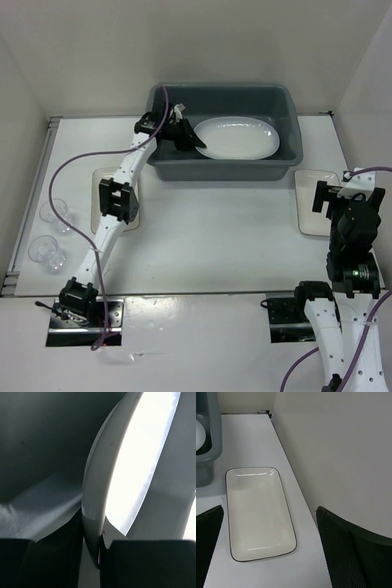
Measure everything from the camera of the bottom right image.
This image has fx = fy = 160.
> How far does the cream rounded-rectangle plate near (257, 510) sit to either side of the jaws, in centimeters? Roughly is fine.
4 centimeters to the left
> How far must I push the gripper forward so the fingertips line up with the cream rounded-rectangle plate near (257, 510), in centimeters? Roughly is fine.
around 15 centimeters
